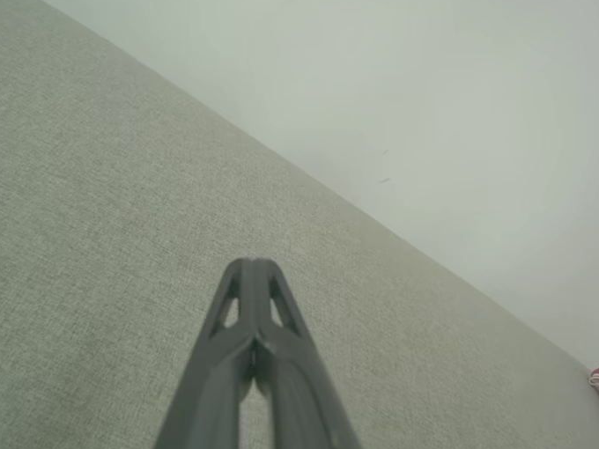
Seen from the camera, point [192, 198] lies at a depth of 29 cm.
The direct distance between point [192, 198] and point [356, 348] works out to 15 cm.
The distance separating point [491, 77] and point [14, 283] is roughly 64 cm.
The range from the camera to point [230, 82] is 62 cm.
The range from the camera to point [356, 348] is 29 cm.
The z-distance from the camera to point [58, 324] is 17 cm.
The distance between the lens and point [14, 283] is 17 cm.
